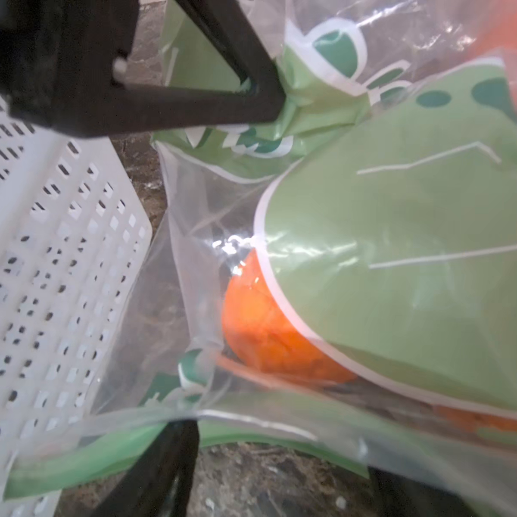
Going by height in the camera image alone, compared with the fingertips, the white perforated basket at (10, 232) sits higher.
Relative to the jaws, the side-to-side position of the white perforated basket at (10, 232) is 4 inches left.
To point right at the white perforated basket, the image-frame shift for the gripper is up.
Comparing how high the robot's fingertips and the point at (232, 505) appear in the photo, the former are higher.
